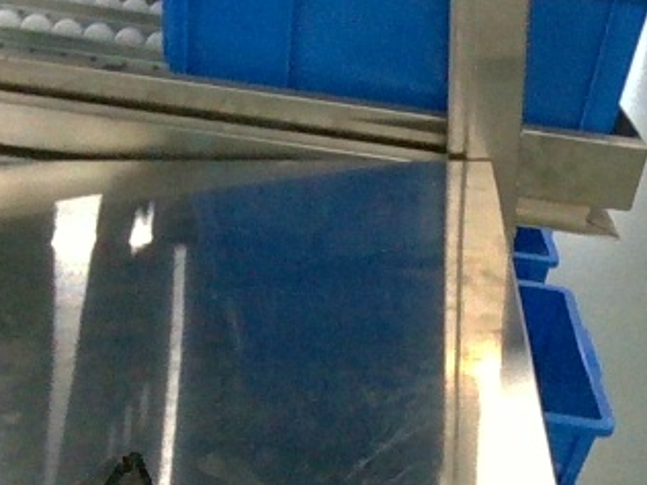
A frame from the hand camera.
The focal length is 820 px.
Next: point (x=74, y=39) or point (x=539, y=179), which is closer to the camera?
point (x=539, y=179)
I'm checking: point (x=551, y=152) further than 0.5 metres from the camera? True or false?
true
Is point (x=138, y=1) less than 2.5 metres out from the lens? True or false?
true
Point (x=205, y=35) and point (x=539, y=179): distance?
about 0.354 metres
Looking at this photo, what's the depth of point (x=240, y=50)?
about 0.827 metres
Give me the direct distance from point (x=551, y=152) to point (x=74, y=39).
about 0.559 metres
distance from camera to point (x=205, y=35)?
about 0.826 metres
